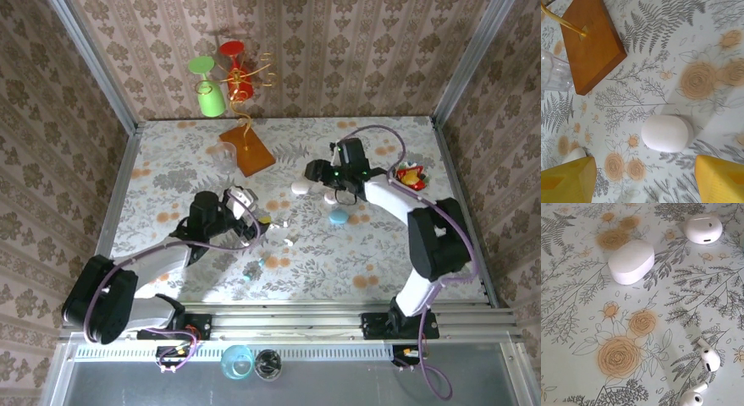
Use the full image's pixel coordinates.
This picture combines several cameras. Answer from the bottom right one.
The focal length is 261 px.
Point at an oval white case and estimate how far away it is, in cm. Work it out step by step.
Pixel: (630, 262)
Edge pixels: (612, 276), (653, 247)
Apparent span = √((653 - 612)² + (276 - 247)²) = 50 px
Real span ≈ 5.9 cm
Distance from the camera = focal length × real span / apparent span = 261 × 5.9 / 50 = 30.8 cm
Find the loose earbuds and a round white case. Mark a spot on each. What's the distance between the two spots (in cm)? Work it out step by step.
Loose earbuds: pixel (710, 358), depth ≈ 21.6 cm
Round white case: pixel (704, 228), depth ≈ 32.5 cm
Difference across the image ≈ 13.0 cm
Depth difference = 32.5 - 21.6 = 10.9 cm
Total distance = √(difference across the image² + depth difference²) = √(13.0² + 10.9²) = 17.0 cm
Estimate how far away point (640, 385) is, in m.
0.222
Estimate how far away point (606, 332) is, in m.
0.261
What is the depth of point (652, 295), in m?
0.288
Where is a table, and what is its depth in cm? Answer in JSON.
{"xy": [563, 236], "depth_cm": 37.4}
